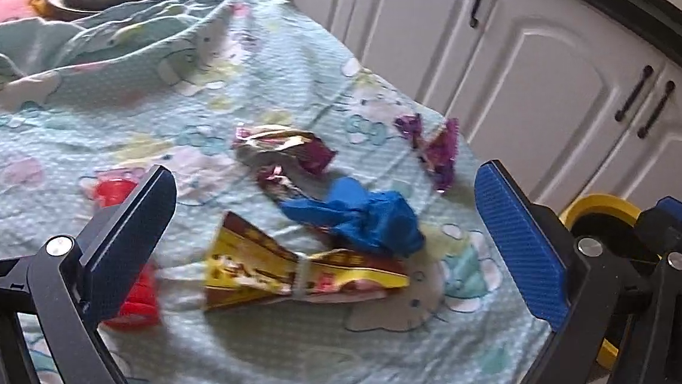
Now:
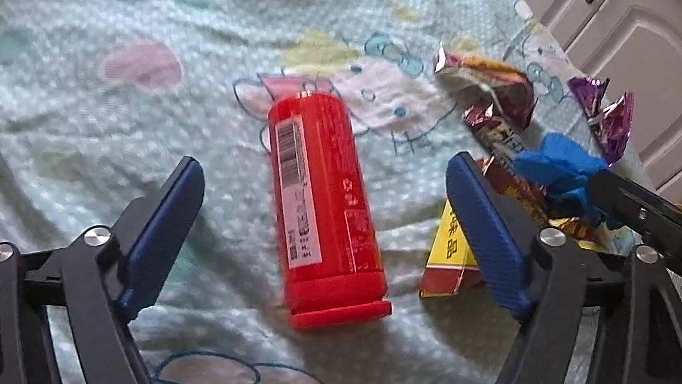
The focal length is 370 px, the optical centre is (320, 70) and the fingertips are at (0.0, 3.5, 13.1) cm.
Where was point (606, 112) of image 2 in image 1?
[428, 143]
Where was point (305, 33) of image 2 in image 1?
[132, 136]
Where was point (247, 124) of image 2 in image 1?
[85, 204]
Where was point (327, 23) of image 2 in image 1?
[150, 125]
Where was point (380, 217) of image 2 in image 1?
[170, 258]
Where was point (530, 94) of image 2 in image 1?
[320, 149]
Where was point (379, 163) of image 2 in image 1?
[174, 222]
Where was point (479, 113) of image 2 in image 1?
[268, 174]
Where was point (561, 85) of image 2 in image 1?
[386, 129]
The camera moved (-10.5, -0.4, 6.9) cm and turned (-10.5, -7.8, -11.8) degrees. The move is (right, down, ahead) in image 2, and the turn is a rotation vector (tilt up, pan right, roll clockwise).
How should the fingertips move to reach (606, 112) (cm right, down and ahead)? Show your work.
Match in image 1: (428, 143)
Lens distortion: too large to triangulate
Estimated depth: about 22.9 cm
Right of the camera: about 23.0 cm
Down from the camera: about 3.3 cm
Offset = (right, down, depth) - fingertips = (23.0, 3.3, 22.9) - (0.0, 3.5, 13.1) = (23.0, -0.2, 9.8) cm
Is that point where the fingertips would close? no
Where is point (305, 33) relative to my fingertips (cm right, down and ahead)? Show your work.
Match in image 1: (132, 136)
Lens distortion: too large to triangulate
Estimated depth: about 21.4 cm
Right of the camera = (x - centre x) * depth / focal length = (305 - 320) * 21.4 / 370 = -0.9 cm
Down from the camera = (y - centre y) * depth / focal length = (33 - 70) * 21.4 / 370 = -2.1 cm
Offset = (right, down, depth) - fingertips = (-0.9, -2.1, 21.4) - (0.0, 3.5, 13.1) = (-0.9, -5.6, 8.3) cm
Is that point where the fingertips would close? no
